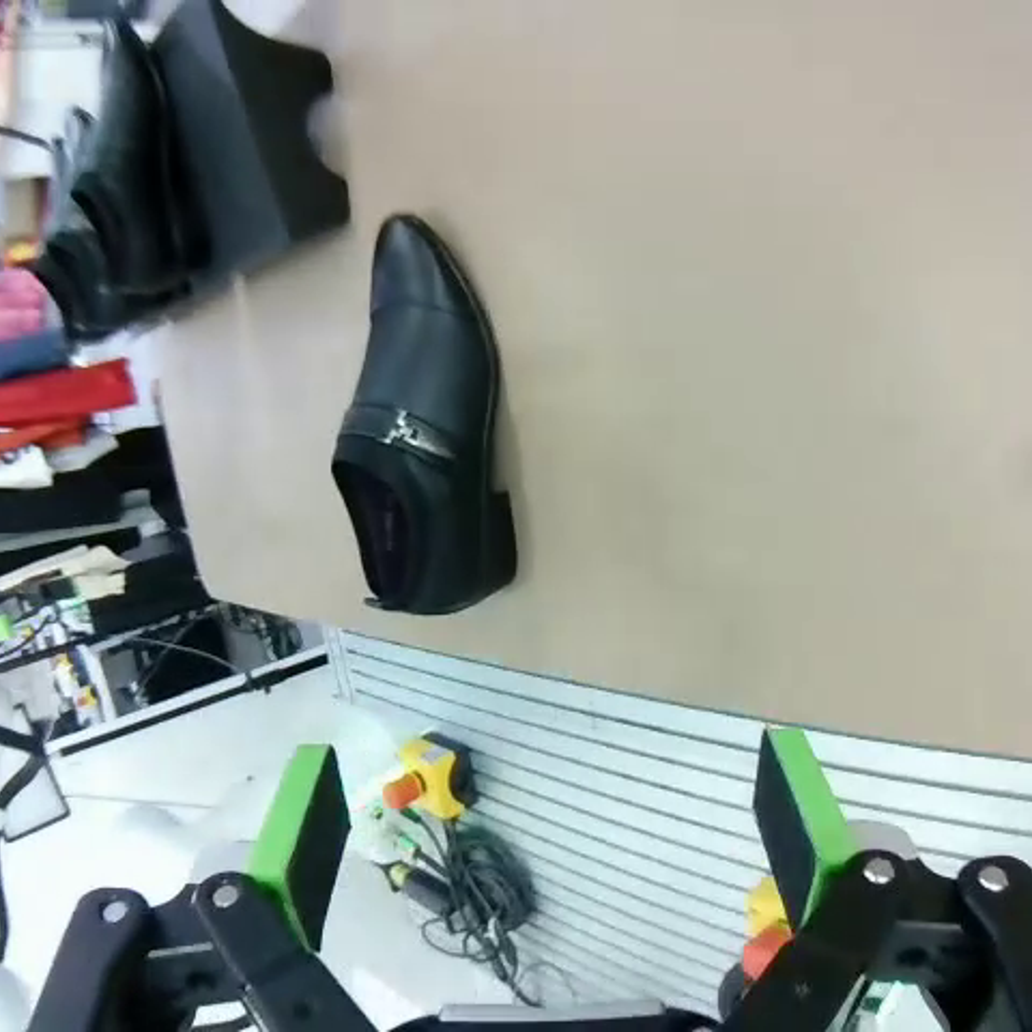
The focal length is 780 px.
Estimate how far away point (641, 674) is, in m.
0.49
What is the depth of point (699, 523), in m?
0.43
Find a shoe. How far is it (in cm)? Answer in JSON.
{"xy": [416, 441], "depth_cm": 48.0}
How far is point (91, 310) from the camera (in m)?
0.69
